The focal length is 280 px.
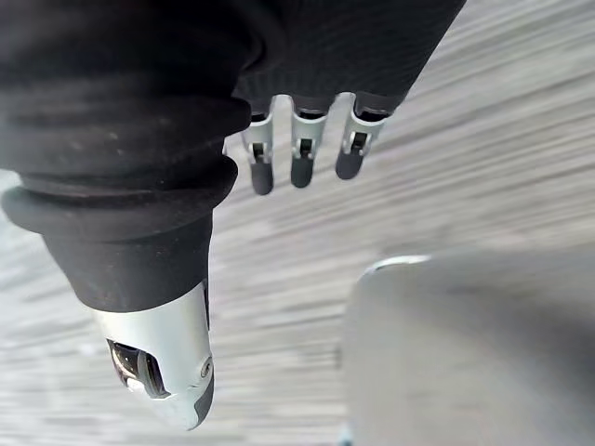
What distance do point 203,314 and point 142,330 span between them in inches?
0.61

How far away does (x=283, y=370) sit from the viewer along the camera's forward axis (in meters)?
0.632

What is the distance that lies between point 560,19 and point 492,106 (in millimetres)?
182

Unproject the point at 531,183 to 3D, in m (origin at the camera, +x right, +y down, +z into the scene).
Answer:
(0.418, -0.086, 0.484)

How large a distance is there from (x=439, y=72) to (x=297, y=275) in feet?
1.611

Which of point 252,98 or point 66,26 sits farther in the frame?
point 252,98

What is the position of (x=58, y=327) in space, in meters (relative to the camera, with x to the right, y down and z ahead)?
(-0.741, 0.302, 0.897)

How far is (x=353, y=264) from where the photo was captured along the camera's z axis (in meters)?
0.584

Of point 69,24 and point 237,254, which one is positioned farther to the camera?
point 237,254

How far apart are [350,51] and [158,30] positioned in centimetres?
5.4

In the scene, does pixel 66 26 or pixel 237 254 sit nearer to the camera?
pixel 66 26

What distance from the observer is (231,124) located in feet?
0.188

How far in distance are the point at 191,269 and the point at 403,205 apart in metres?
0.551

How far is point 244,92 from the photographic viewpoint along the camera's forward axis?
0.079 meters

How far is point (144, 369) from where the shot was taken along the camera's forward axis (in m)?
0.064

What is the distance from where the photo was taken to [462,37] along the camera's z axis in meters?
0.523

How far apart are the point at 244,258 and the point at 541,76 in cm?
66.6

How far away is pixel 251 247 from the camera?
666mm

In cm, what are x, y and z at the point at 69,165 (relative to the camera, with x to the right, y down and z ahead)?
(-3.3, -1.0, 4.2)

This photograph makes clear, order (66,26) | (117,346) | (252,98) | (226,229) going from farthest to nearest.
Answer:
1. (226,229)
2. (252,98)
3. (117,346)
4. (66,26)

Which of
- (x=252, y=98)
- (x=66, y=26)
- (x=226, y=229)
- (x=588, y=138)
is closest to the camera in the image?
(x=66, y=26)

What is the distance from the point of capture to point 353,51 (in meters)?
0.075

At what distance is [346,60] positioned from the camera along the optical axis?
77 mm
